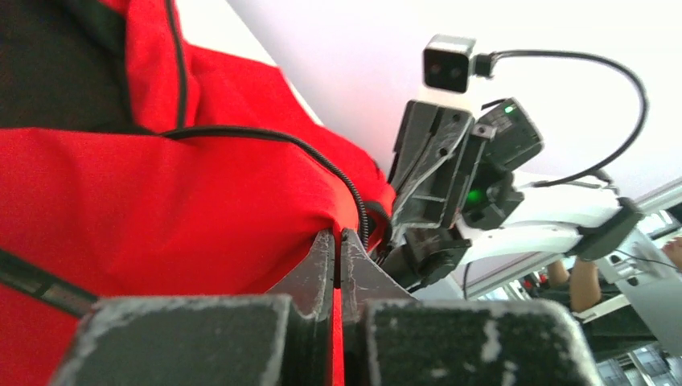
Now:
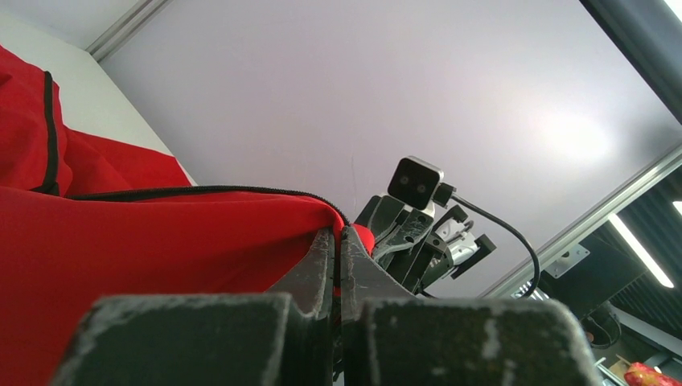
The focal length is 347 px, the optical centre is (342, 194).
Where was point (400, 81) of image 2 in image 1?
out of view
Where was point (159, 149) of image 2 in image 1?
[264, 60]
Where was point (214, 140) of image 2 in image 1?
[313, 45]
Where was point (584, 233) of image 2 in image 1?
out of view
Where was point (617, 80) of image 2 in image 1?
out of view
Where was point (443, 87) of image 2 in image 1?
out of view
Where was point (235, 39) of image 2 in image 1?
out of view
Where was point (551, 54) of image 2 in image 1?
out of view
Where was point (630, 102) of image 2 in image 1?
out of view
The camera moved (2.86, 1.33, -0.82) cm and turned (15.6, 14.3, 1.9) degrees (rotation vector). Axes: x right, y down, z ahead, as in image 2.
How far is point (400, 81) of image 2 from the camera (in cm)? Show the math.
Match in image 1: out of view, so can't triangulate
Depth: about 80.1 cm
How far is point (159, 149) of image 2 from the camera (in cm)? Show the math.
Match in image 1: (264, 60)
Lens distortion: small
With the camera's turn undone = (264, 60) rotated by (-15.6, -14.3, -1.9) degrees = (171, 158)
Parallax in x = 171 - 159 = 12 px
Pixels from centre = 171 - 342 = -171 px
Depth = (focal length * move right - pixels from centre * move ahead) / parallax = (347 * 2.86 - (-171) * (-0.82)) / 12 = (992.42 - 140.22) / 12 = 852.2 / 12 = 71.0 cm
